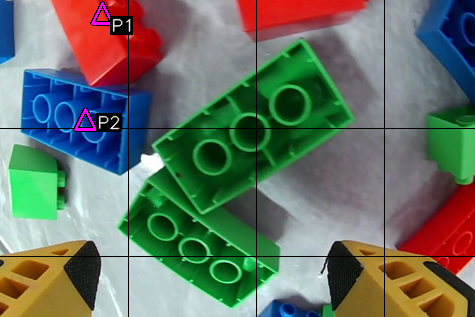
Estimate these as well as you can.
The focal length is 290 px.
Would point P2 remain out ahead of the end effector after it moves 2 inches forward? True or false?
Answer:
False
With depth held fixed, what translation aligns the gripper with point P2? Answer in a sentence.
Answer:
The horizontal and vertical correction to target point P2 is 2.1 inches left and 1.4 inches up.
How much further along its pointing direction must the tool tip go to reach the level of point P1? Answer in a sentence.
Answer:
Along the gripper's pointing direction, point P1 lies ahead of the fingertips by 1.5 inches.
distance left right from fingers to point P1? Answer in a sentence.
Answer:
Seen from the wrist camera, point P1 is offset from the fingertips by 1.6 inches left.
